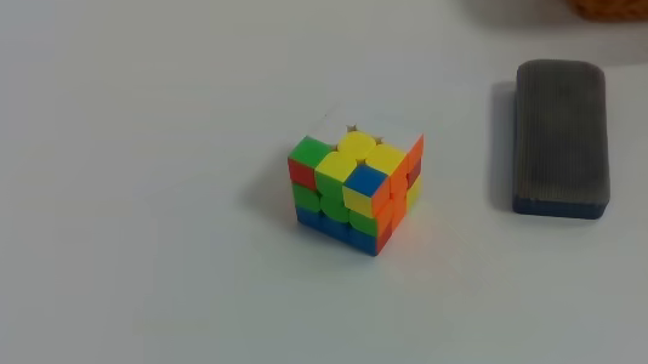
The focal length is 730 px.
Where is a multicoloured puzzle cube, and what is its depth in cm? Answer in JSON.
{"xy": [356, 191], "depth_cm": 32.6}
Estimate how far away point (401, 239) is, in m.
0.37
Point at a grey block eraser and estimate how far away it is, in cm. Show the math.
Pixel: (562, 137)
Edge pixels: (513, 139), (607, 139)
Size in the image = 607 - 513 = 94 px
True size ≈ 4.8 cm
Depth = focal length · true size / size in the image = 730 · 4.8 / 94 = 37.3 cm
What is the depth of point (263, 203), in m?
0.39
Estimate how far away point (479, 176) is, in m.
0.39
